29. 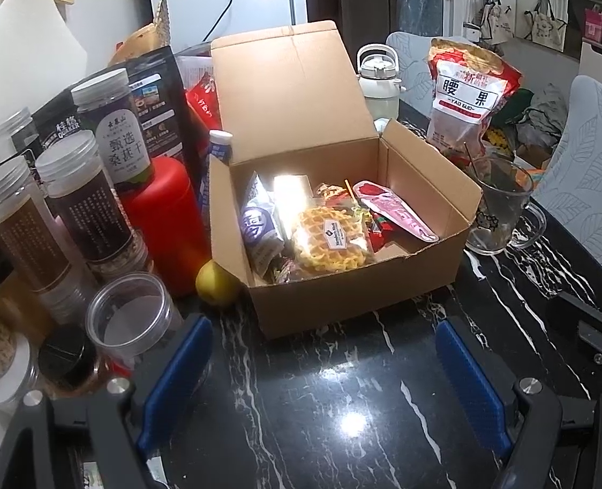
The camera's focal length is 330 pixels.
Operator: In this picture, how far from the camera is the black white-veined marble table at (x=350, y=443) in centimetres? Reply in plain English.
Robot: It's 24.8 centimetres away.
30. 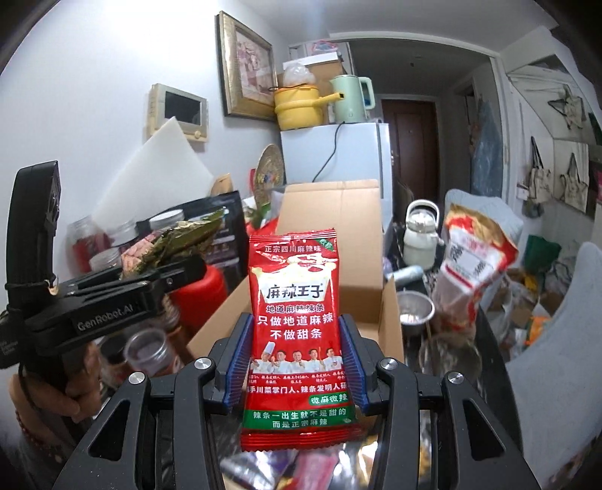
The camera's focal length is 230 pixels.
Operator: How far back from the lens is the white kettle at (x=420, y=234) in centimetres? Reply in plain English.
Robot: About 54.7 centimetres from the camera.
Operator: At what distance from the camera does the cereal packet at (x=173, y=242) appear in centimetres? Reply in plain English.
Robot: 14.8 centimetres, roughly.
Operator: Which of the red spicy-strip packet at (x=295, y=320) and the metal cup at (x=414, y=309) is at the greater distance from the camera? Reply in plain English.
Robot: It would be the metal cup.
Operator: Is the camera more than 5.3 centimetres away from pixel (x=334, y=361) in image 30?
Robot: Yes
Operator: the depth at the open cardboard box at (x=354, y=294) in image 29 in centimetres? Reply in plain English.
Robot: About 31.4 centimetres.
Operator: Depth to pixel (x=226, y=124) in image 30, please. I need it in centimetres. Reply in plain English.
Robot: About 73.4 centimetres from the camera.
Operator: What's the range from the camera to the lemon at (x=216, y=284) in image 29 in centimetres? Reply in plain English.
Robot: It's 34.8 centimetres away.
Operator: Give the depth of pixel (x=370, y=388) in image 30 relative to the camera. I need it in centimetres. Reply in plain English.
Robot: Depth: 6.9 centimetres.
